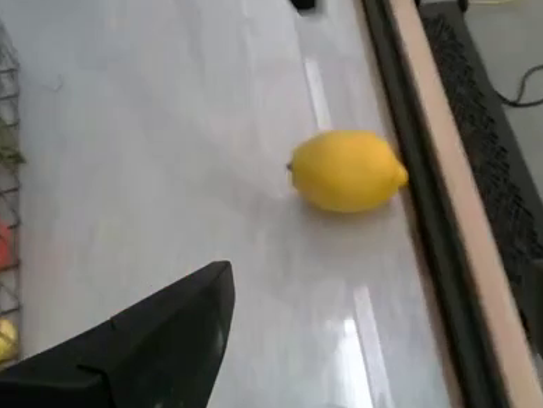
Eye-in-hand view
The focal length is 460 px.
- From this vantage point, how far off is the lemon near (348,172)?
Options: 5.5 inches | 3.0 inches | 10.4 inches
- 10.4 inches
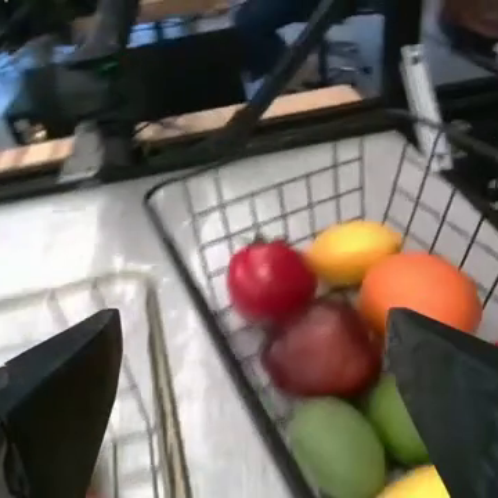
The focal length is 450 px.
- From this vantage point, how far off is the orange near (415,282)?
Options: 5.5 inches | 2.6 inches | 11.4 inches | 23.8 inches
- 11.4 inches
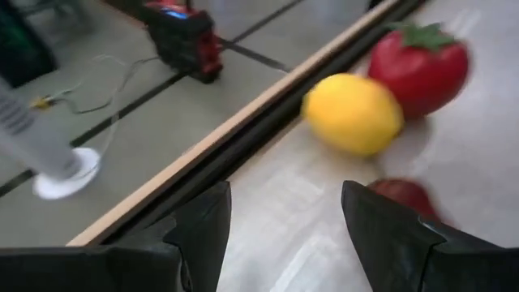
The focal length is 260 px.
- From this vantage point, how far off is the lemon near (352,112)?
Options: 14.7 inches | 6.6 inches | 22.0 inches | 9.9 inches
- 6.6 inches
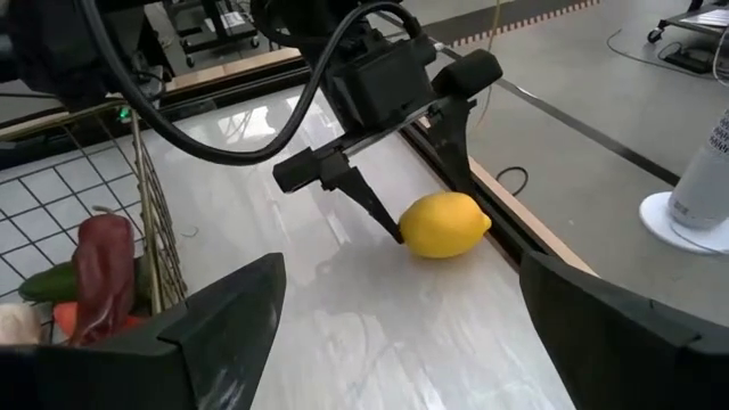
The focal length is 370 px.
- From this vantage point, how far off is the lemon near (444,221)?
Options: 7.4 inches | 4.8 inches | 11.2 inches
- 11.2 inches
